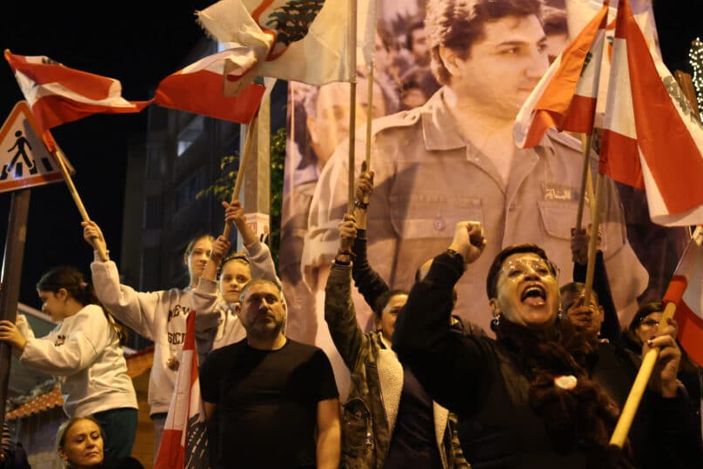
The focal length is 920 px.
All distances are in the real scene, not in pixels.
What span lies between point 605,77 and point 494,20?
7.39 ft

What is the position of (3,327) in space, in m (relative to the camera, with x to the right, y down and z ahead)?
(-1.77, 0.47, 4.64)

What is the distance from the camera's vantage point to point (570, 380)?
10.8 feet

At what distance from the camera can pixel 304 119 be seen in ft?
22.3

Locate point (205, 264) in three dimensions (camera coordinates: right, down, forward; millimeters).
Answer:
(-870, 182, 5474)

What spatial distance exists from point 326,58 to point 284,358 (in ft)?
5.97

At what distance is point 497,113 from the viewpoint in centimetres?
703

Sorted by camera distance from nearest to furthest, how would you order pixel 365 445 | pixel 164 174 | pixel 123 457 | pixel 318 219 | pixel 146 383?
pixel 365 445
pixel 123 457
pixel 318 219
pixel 146 383
pixel 164 174

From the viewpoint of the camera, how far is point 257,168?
7.11 m

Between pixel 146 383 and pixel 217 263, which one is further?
pixel 146 383

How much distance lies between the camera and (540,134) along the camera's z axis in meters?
4.64

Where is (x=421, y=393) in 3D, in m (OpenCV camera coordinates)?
(0.34, 0.79, 4.57)

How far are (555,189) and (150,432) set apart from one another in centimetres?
403

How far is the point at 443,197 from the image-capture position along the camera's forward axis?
6.75 m

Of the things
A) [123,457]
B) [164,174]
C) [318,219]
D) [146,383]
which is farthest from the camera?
[164,174]

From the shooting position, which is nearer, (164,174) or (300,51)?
(300,51)

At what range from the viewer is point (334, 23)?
5359 millimetres

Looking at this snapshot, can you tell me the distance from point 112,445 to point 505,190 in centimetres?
331

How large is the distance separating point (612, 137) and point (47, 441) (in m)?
7.38

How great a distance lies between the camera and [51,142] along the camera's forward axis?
5.07 metres

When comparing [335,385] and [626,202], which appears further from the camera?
[626,202]

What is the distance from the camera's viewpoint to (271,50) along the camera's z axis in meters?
5.33

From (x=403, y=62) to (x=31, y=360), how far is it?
3588 millimetres
